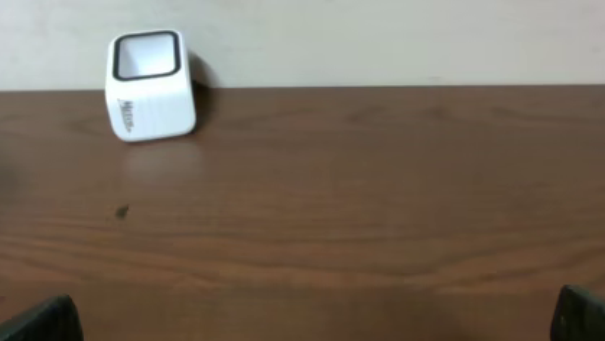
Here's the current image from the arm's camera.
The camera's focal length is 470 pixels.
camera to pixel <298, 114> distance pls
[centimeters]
Approx. 53.4 centimeters
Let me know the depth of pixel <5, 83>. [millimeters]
Approx. 648 millimeters
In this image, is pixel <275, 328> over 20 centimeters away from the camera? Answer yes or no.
Yes
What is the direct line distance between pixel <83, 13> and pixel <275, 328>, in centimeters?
Approx. 48.5 centimeters
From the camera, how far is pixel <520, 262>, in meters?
Approx. 0.324 meters
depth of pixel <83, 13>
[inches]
Approx. 22.8 inches
